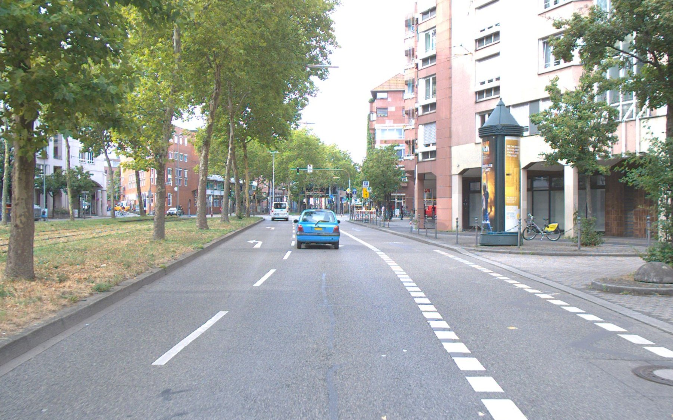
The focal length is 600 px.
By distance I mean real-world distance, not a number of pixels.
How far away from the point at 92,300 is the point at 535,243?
18438 millimetres

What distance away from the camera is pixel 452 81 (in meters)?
34.5

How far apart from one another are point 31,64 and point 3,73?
1.39 ft

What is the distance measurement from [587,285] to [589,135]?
10.5m

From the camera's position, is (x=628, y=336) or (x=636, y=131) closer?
(x=628, y=336)

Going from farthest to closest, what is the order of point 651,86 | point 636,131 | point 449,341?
point 636,131, point 651,86, point 449,341

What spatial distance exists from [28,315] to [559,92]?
2138 centimetres

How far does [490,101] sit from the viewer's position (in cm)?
3168

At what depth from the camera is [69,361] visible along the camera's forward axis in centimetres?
593

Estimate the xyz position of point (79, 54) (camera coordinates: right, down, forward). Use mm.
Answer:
(-4195, -2417, 9869)

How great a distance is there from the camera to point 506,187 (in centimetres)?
2261

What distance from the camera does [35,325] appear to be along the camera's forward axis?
675 cm

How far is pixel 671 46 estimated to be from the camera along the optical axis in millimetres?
11613

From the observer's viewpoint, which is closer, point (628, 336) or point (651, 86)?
point (628, 336)

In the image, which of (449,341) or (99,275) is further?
(99,275)

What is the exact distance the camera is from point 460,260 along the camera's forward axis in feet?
59.5

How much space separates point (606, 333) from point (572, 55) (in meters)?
7.75

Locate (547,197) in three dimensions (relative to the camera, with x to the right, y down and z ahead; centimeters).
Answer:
(1116, -62, 3185)

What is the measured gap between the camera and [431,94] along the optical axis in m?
36.5

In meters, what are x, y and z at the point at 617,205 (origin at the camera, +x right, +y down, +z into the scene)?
(12.88, -0.19, 27.64)

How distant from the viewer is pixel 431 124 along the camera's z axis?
119ft

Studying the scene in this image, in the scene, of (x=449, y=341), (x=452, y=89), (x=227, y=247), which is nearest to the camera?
(x=449, y=341)

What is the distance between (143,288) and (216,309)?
8.64 feet
